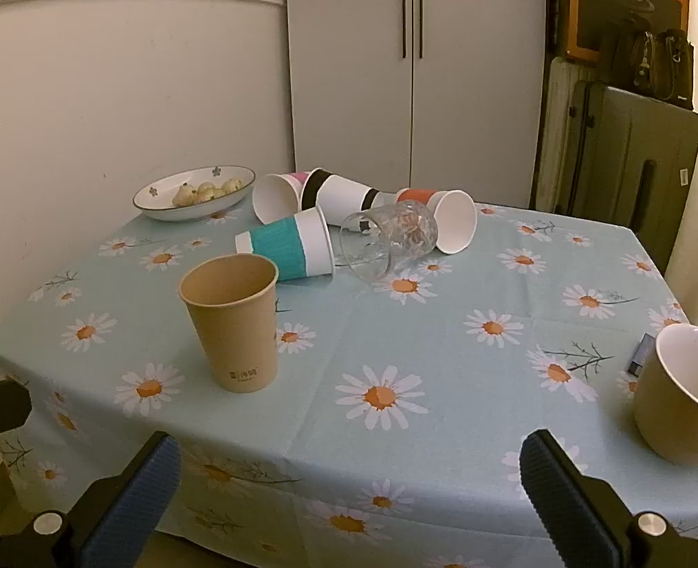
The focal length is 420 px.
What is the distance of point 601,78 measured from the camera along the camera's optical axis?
952mm

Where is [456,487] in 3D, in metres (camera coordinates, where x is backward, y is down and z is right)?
(-0.232, 0.123, 0.067)

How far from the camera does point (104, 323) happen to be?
38.8 cm

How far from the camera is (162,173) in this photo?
1.049 meters

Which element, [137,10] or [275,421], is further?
[137,10]

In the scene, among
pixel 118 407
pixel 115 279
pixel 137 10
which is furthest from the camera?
pixel 137 10

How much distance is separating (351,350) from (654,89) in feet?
3.681

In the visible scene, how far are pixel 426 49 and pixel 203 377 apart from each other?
1.524 meters

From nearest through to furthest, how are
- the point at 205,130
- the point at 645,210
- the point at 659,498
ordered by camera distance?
the point at 659,498 → the point at 645,210 → the point at 205,130

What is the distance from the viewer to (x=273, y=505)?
0.288 metres

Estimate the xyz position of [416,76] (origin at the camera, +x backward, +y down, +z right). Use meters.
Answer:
(-1.486, -0.810, 0.258)

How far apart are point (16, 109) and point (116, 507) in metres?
0.856

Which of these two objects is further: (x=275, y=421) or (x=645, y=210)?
(x=645, y=210)

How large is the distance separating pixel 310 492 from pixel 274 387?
8.6 centimetres

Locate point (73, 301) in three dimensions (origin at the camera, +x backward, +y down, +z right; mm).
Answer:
(-426, 14, -328)

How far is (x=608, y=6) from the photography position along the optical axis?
90.6cm

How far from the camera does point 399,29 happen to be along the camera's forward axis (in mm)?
1407

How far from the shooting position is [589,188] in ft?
3.512

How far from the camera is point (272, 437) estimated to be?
269 mm

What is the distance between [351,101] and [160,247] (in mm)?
1309

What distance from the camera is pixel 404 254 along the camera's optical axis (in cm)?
44.5

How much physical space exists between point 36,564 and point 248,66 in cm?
159.3

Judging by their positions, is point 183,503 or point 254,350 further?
point 183,503
